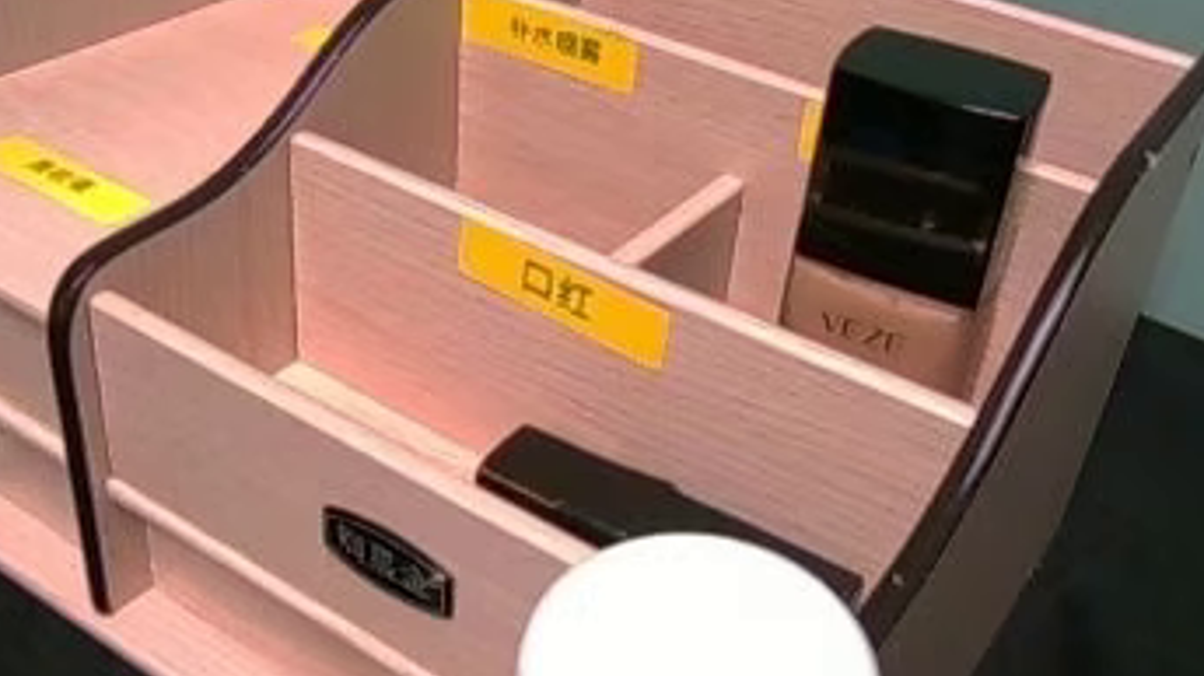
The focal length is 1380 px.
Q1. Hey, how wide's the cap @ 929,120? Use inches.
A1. 1.4 inches

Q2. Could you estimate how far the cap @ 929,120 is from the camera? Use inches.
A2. 9.6 inches

